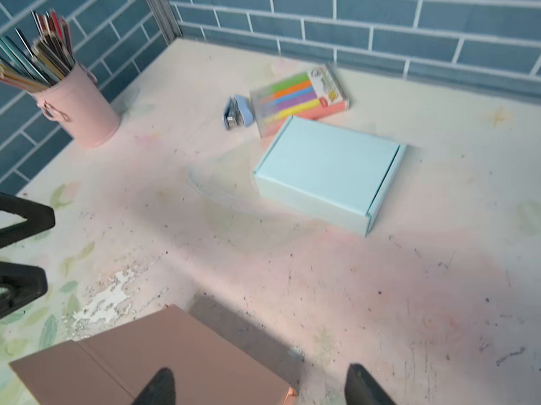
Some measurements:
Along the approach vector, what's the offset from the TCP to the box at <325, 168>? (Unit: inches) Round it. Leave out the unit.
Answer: 10
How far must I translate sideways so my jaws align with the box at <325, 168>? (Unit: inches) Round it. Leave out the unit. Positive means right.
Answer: 3
